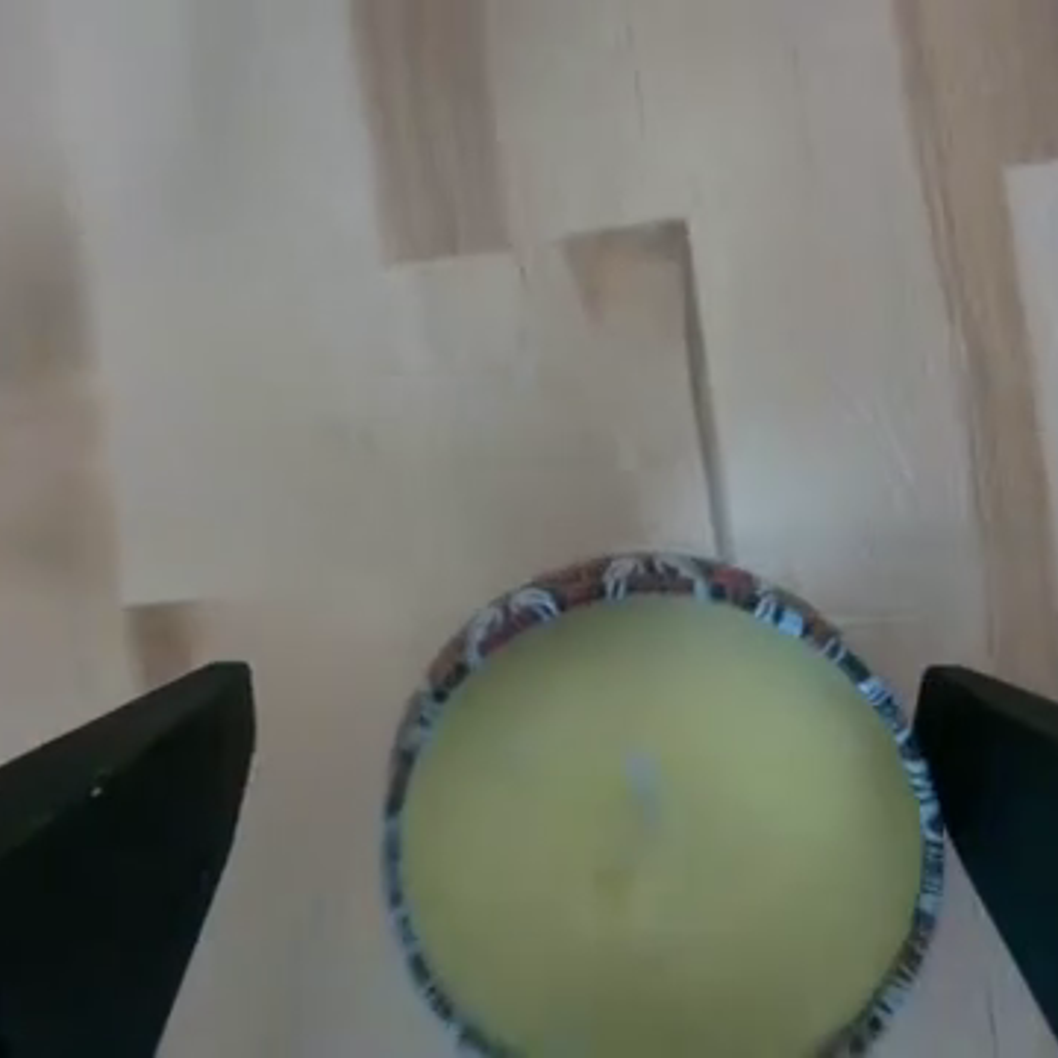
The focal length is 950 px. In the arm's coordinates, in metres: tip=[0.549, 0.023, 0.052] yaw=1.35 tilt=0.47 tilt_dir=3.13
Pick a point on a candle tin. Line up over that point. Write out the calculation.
Candle tin: pixel (662, 800)
Where the gripper would land: (592, 703)
Offset right in the picture ≈ 0.008 m
Offset up in the picture ≈ -0.011 m
Picture right, in the arm's axes = (cos(yaw), sin(yaw)) = (cos(1.35), sin(1.35)) = (0.219, 0.976)
Picture up, in the arm's axes = (-sin(yaw), cos(yaw)) = (-0.976, 0.219)
Move = offset right · picture right + offset up · picture up = 0.008 · (0.219, 0.976) + (-0.011) · (-0.976, 0.219) = (0.012, 0.005) m
Goal = tip + move = (0.549, 0.023) + (0.012, 0.005) = (0.561, 0.028) m
Length of the move = √(0.012² + 0.005²) = 0.013 m
Lined up already (within 0.02 m)? 0.013 < 0.02, so yes
